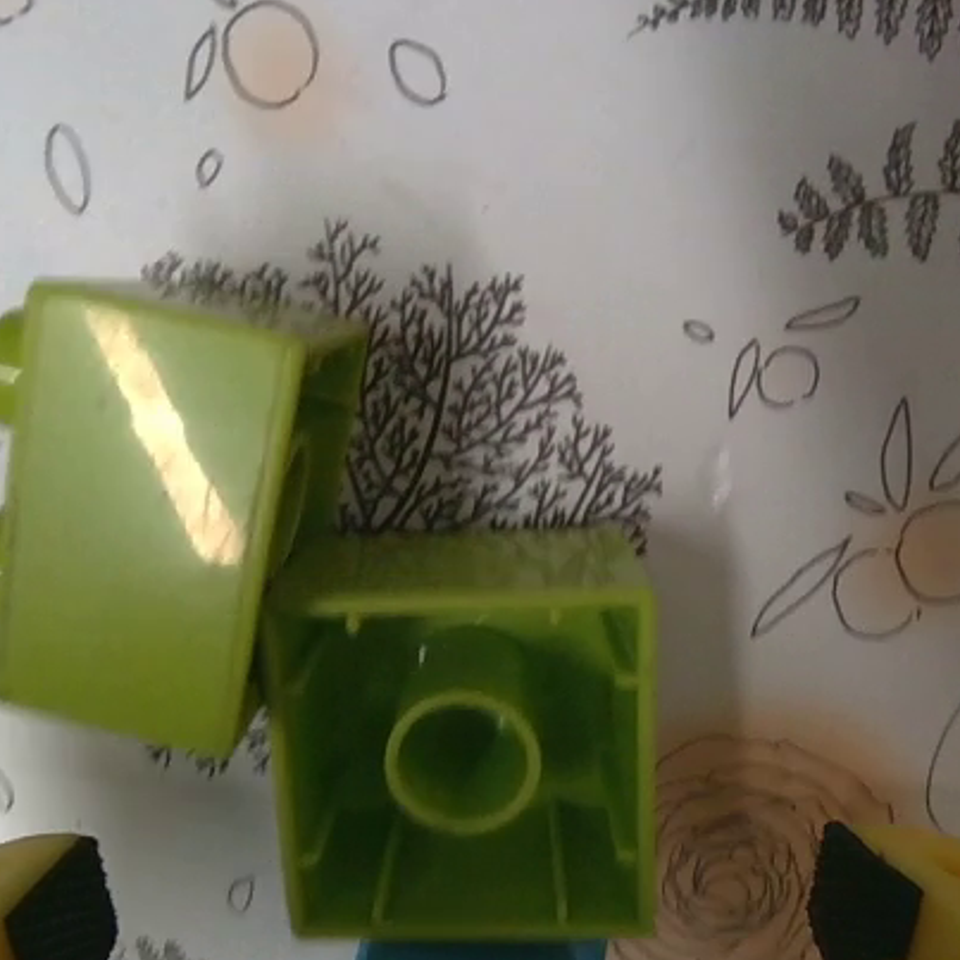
Can you tell me whether the tipped lime brick at (x=144, y=520) is more than 9 centimeters from the gripper's fingertips in a straight line? Yes or no? no
how far and which way, in camera directions (left/right, up/down, forward/back), is the upturned lime brick at (x=468, y=744) from the tipped lime brick at (x=144, y=520)? Use cm. Roughly is fine. right 2 centimeters, down 2 centimeters and forward 2 centimeters
